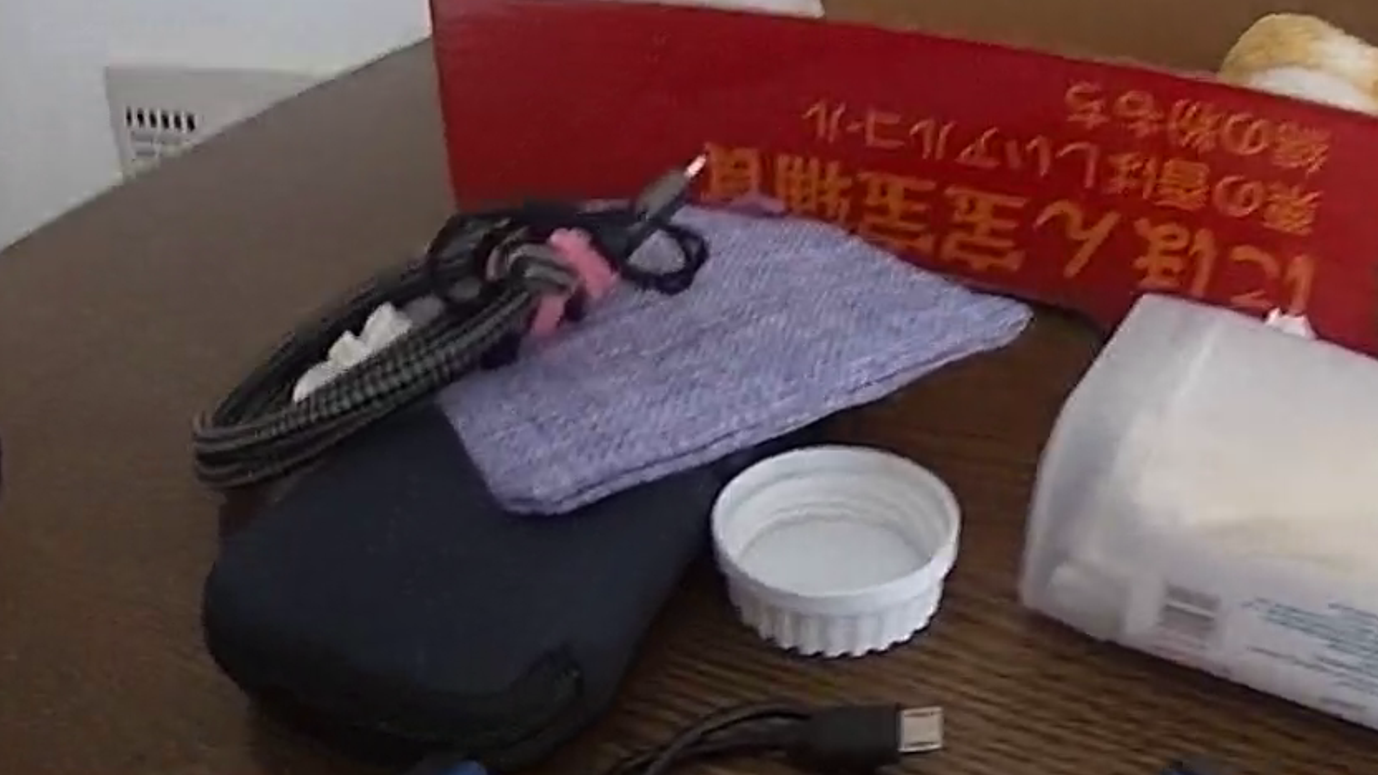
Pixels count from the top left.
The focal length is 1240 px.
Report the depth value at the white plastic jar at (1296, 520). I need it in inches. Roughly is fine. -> 7 inches
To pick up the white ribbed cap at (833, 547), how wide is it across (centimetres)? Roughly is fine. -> 4 centimetres
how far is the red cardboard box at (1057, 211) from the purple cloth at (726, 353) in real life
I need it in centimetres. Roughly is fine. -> 11 centimetres
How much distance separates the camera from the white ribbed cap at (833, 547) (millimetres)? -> 208 millimetres
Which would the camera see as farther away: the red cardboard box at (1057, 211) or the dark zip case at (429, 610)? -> the red cardboard box
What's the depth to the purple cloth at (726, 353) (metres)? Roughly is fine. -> 0.21 metres
